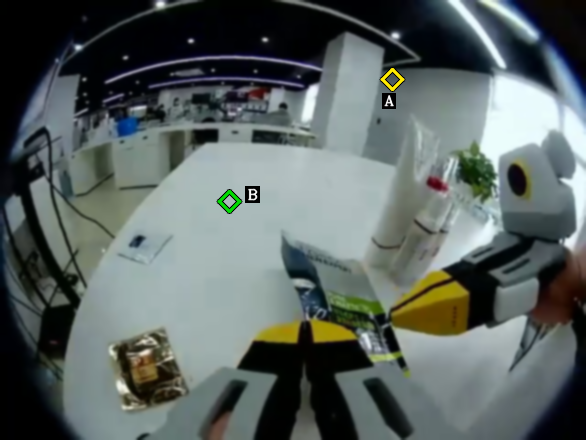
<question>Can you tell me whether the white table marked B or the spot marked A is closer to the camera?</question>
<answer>The white table marked B.</answer>
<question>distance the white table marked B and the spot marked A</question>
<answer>3.78 m.</answer>
